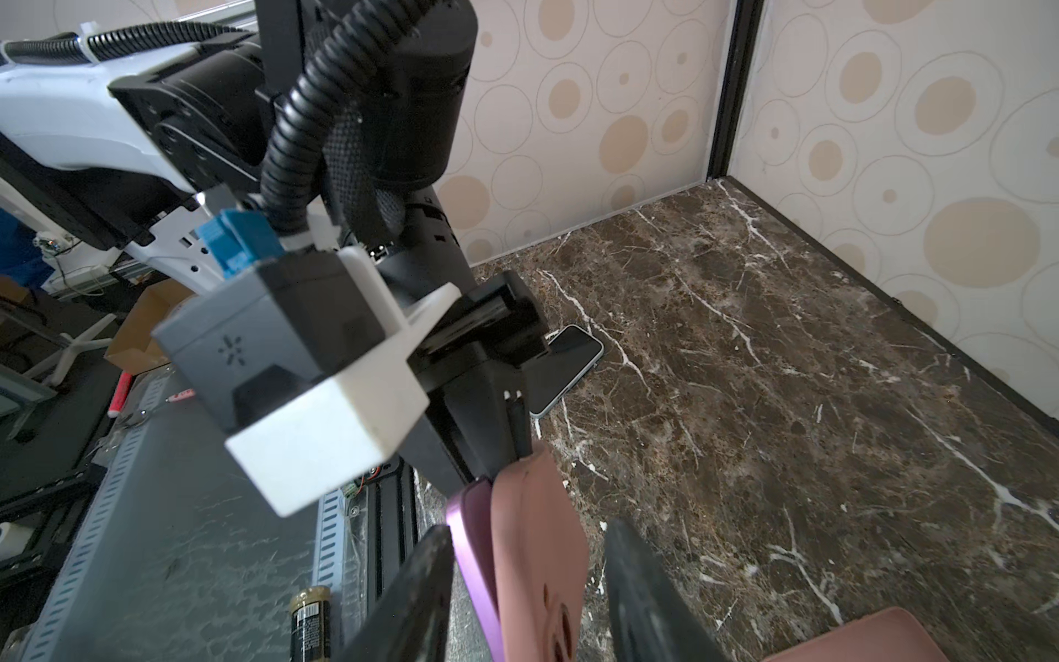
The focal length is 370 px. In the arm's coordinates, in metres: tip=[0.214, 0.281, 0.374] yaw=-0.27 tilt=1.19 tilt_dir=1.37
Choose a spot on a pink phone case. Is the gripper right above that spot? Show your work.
Pink phone case: pixel (538, 534)
Going straight down, the gripper lands at: (549, 577)
Gap right in the image ≈ -0.002 m
Gap up in the image ≈ 0.010 m
Image right, in the arm's axes = (cos(yaw), sin(yaw)) = (cos(-0.27), sin(-0.27)) = (0.964, -0.267)
Image up, in the arm's axes = (-sin(yaw), cos(yaw)) = (0.267, 0.964)
Move = gap right · image right + gap up · image up = -0.002 · (0.964, -0.267) + 0.010 · (0.267, 0.964) = (0.001, 0.010) m
Goal = tip + move = (0.214, 0.281) + (0.001, 0.010) = (0.215, 0.291) m
Distance to move = √(0.001² + 0.010²) = 0.010 m
Lined up (within 0.02 m)? 0.010 < 0.02, so yes
